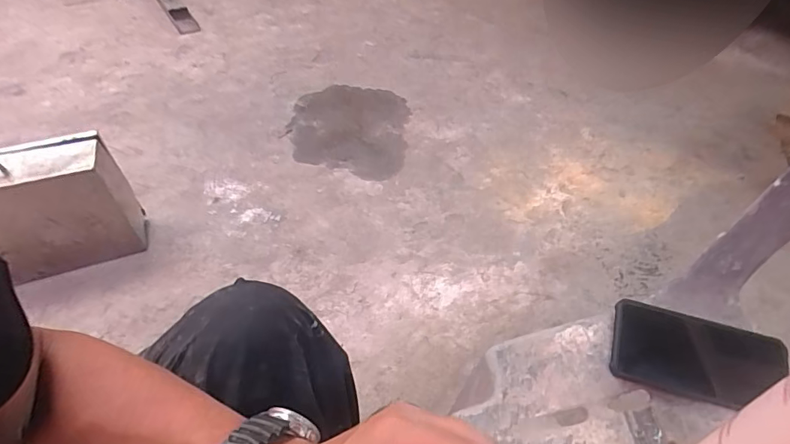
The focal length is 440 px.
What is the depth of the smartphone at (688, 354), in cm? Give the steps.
Opposite edges: (613, 328), (788, 374)
Actual span across the view ≈ 18.5 cm
Span in pixels = √((788 − 613)² + (374 − 328)²) = 181 px
Distance = focal length × actual span ÷ span in pixels = 440 × 18.5 ÷ 181 = 45.0 cm
